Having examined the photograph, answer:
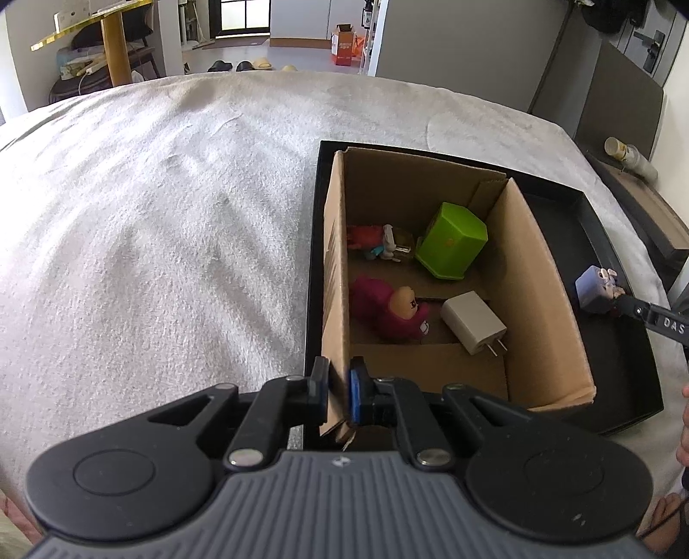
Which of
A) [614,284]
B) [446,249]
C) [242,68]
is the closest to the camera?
[446,249]

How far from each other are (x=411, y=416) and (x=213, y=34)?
11.462 ft

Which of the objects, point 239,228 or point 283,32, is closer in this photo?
point 239,228

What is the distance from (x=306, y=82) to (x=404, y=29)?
1.02 m

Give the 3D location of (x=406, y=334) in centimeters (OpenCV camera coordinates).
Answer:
(4.7, 3.4, 22.6)

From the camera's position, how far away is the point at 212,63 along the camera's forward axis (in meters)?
1.77

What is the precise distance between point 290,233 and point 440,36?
1.49 meters

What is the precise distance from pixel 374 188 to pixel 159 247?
0.21 meters

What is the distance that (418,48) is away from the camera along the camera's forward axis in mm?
1186

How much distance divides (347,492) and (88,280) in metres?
0.33

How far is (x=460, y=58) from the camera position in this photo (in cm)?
120.2

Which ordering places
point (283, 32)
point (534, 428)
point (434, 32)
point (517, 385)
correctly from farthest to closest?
1. point (283, 32)
2. point (434, 32)
3. point (517, 385)
4. point (534, 428)

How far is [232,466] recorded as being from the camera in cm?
5.5

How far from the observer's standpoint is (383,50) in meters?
1.21

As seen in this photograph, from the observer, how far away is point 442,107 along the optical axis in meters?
0.55

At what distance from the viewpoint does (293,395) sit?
0.10 m

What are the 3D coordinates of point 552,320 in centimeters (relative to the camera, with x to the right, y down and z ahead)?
(13.9, 2.2, 17.8)

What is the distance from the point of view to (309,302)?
228 mm

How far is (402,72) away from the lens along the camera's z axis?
1308 millimetres

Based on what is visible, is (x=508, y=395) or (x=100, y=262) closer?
(x=508, y=395)

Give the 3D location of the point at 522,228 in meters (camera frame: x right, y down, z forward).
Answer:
(0.140, -0.045, 0.216)

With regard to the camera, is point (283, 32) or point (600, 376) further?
point (283, 32)

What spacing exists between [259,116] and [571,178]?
1.888 feet
